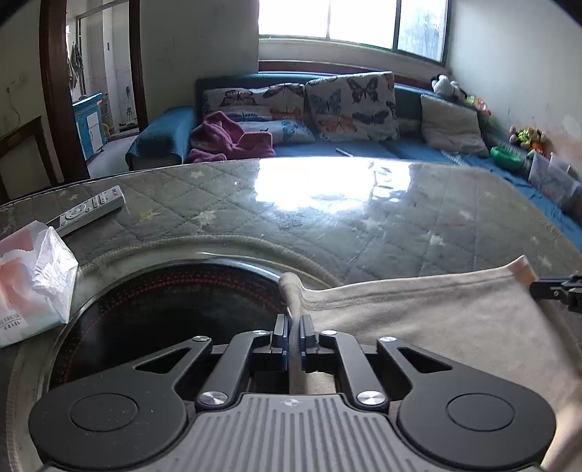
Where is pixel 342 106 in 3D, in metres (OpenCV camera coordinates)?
(0.306, -0.914, 1.480)

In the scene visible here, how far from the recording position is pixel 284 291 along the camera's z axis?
0.199m

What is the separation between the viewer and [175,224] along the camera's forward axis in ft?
0.880

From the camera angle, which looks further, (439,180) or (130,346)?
(439,180)

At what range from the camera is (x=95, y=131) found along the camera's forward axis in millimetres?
2217

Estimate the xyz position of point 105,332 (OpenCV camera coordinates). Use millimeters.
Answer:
(-147, 62, 167)

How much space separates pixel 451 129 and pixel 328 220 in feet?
6.533

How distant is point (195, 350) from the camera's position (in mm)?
86

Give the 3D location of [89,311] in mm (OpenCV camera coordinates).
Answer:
(-175, 50, 179)

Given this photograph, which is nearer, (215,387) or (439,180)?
(215,387)

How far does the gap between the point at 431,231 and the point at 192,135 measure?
1.268 meters

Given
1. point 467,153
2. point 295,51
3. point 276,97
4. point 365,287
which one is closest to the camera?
point 365,287

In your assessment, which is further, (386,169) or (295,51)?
(295,51)

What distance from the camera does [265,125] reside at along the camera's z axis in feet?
4.376

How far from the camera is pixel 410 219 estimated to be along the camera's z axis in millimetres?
292

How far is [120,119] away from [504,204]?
4.436 m

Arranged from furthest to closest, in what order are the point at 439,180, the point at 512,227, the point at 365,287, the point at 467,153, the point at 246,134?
the point at 467,153, the point at 246,134, the point at 439,180, the point at 512,227, the point at 365,287

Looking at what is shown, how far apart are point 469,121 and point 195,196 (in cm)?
221.0

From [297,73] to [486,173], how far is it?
1.585m

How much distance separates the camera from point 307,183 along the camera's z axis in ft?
1.121

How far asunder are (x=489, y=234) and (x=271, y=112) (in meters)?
1.435

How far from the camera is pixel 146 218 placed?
276 mm

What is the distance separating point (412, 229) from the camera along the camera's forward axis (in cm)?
27.9
